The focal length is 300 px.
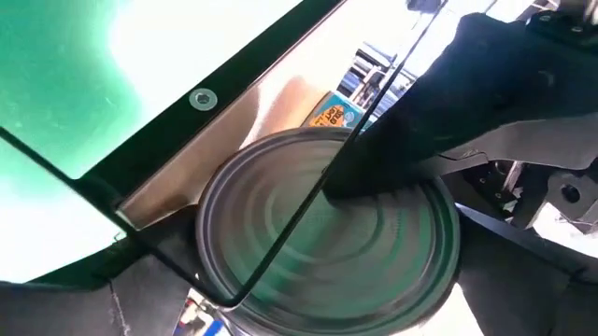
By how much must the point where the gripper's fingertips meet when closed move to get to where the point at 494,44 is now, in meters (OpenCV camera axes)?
(0.062, -0.065, 0.002)

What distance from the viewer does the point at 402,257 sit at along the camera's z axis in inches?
3.55

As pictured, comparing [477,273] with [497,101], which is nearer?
[477,273]

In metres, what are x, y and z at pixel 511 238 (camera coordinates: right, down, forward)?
(0.053, 0.017, 0.075)

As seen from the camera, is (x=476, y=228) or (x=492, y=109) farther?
(x=492, y=109)

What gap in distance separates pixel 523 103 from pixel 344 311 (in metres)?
0.090

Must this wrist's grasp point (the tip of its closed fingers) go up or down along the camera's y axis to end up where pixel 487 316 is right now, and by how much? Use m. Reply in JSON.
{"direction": "down", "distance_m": 0.021}

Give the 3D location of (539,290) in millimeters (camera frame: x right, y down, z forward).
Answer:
(52, 27, 65)

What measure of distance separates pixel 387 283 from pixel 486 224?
0.033 metres

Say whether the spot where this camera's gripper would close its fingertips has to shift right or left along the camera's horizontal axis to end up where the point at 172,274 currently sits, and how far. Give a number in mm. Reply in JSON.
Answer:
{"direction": "left", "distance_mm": 45}

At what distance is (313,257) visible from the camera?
8.9 cm

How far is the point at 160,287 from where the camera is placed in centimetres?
7.6

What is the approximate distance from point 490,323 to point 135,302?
8.9 centimetres

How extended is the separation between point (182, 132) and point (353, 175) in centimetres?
5.6

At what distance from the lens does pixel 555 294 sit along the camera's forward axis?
6.2 cm

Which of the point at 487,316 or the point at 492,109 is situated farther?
the point at 492,109

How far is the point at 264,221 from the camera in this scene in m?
0.095

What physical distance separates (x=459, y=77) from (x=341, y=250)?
3.12 inches

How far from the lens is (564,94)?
9.3 centimetres

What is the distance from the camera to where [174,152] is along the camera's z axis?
85mm

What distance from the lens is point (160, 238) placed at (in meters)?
0.077

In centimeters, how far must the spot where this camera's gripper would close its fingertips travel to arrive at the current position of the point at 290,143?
3.1

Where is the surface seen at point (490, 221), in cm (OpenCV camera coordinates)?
(5.6, 1.5, 8.8)

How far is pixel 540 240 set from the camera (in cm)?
7.5

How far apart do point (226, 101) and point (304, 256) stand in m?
0.054
